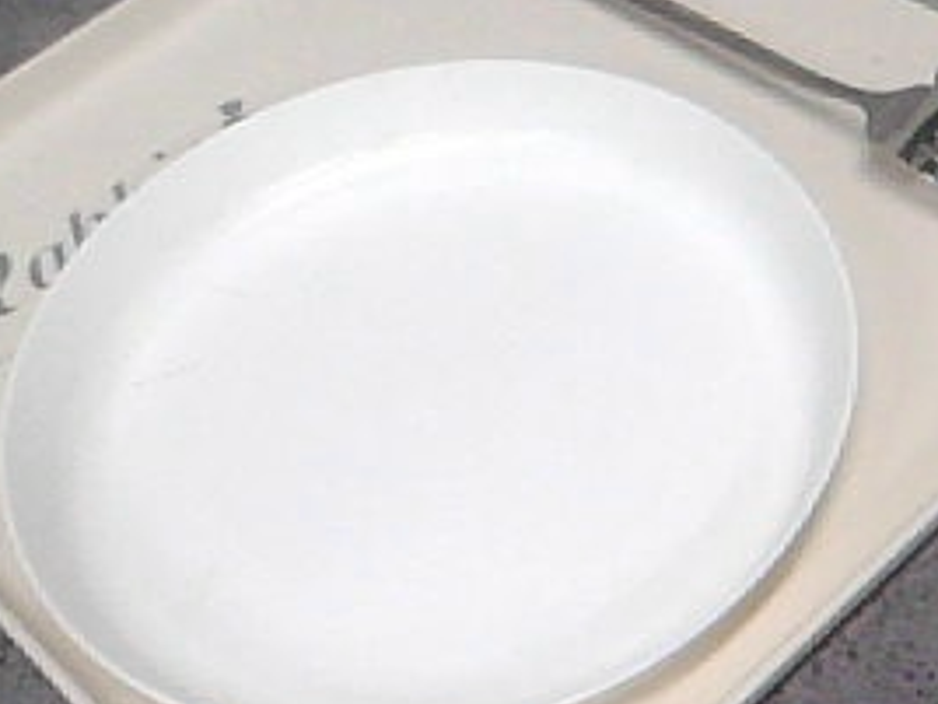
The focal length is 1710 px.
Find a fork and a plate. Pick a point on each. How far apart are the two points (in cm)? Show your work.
Fork: at (925, 131), depth ~ 39.7 cm
Plate: at (428, 404), depth ~ 38.0 cm
Difference across the image ~ 12.9 cm
Depth difference = 39.7 - 38.0 = 1.7 cm
Distance = sqrt(difference across the image**2 + depth difference**2) = sqrt(12.9**2 + 1.7**2) = 13.0 cm
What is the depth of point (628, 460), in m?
0.37
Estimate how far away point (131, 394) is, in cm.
38.7
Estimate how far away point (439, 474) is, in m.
0.37
